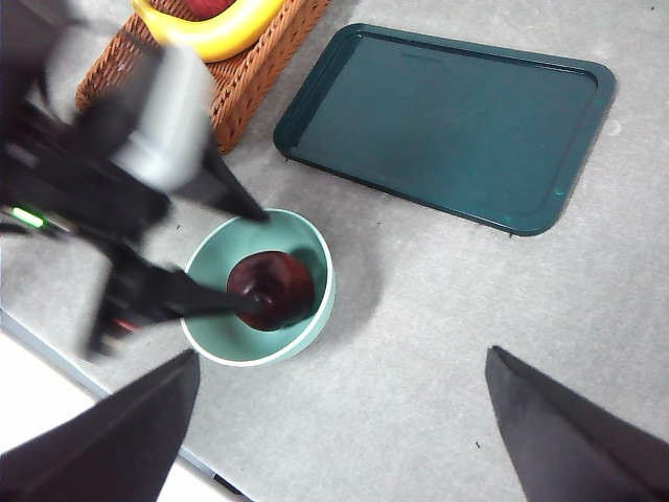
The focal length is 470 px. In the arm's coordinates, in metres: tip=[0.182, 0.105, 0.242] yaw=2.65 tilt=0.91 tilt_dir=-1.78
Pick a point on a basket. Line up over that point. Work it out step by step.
Basket: pixel (245, 77)
Where the gripper would land: (453, 449)
Error right in the picture ≈ -0.143 m
Error up in the picture ≈ 0.301 m
Picture right, in the arm's axes = (cos(yaw), sin(yaw)) = (cos(2.65), sin(2.65)) = (-0.882, 0.472)
Picture up, in the arm's axes = (-sin(yaw), cos(yaw)) = (-0.472, -0.882)
Move = error right * picture right + error up * picture up = -0.143 * (-0.882, 0.472) + 0.301 * (-0.472, -0.882) = (-0.016, -0.333) m
New position = tip + move = (0.182, 0.105) + (-0.016, -0.333) = (0.166, -0.228) m
Length of the move = sqrt((-0.016)^2 + (-0.333)^2) = 0.333 m
Lined up already (within 0.02 m)? 0.333 >= 0.02, so no
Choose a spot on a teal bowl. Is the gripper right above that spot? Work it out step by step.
Teal bowl: pixel (226, 340)
Where the gripper would land: (453, 449)
Error right in the picture ≈ -0.151 m
Error up in the picture ≈ 0.071 m
Picture right, in the arm's axes = (cos(yaw), sin(yaw)) = (cos(2.65), sin(2.65)) = (-0.882, 0.472)
Picture up, in the arm's axes = (-sin(yaw), cos(yaw)) = (-0.472, -0.882)
Move = error right * picture right + error up * picture up = -0.151 * (-0.882, 0.472) + 0.071 * (-0.472, -0.882) = (0.100, -0.134) m
New position = tip + move = (0.182, 0.105) + (0.100, -0.134) = (0.282, -0.029) m
Length of the move = sqrt(0.100^2 + (-0.134)^2) = 0.167 m
Lined up (within 0.02 m)? 0.167 >= 0.02, so no
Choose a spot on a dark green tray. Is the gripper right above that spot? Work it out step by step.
Dark green tray: pixel (475, 131)
Where the gripper would land: (453, 449)
Error right in the picture ≈ 0.044 m
Error up in the picture ≈ 0.244 m
Picture right, in the arm's axes = (cos(yaw), sin(yaw)) = (cos(2.65), sin(2.65)) = (-0.882, 0.472)
Picture up, in the arm's axes = (-sin(yaw), cos(yaw)) = (-0.472, -0.882)
Move = error right * picture right + error up * picture up = 0.044 * (-0.882, 0.472) + 0.244 * (-0.472, -0.882) = (-0.154, -0.194) m
New position = tip + move = (0.182, 0.105) + (-0.154, -0.194) = (0.028, -0.089) m
Length of the move = sqrt((-0.154)^2 + (-0.194)^2) = 0.248 m
Lined up (within 0.02 m)? 0.248 >= 0.02, so no
